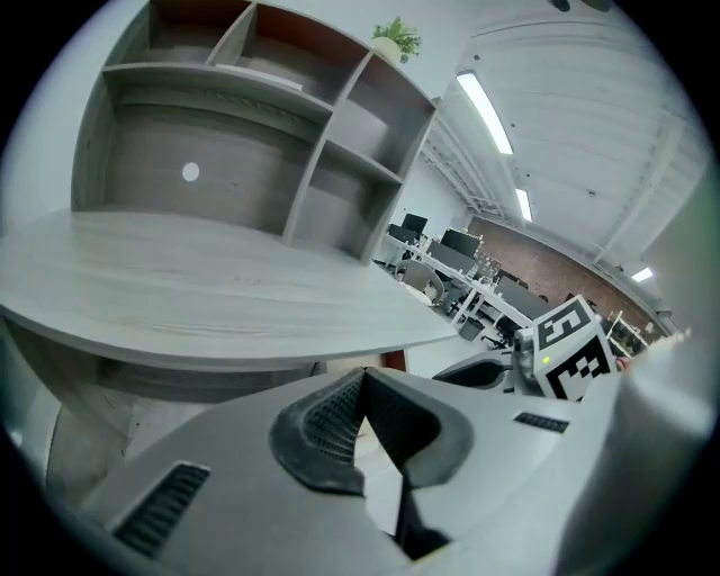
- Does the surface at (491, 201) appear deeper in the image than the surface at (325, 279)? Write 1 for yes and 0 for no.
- 1
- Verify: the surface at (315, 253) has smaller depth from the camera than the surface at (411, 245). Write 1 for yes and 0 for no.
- 1
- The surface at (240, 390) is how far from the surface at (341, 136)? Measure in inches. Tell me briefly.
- My estimate is 33.5 inches.
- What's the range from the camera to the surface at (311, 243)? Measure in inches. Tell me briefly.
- Depth: 19.8 inches.
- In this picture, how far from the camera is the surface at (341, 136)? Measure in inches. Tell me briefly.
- Roughly 15.6 inches from the viewpoint.
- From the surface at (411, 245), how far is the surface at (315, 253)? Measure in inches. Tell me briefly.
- That's roughly 109.9 inches.
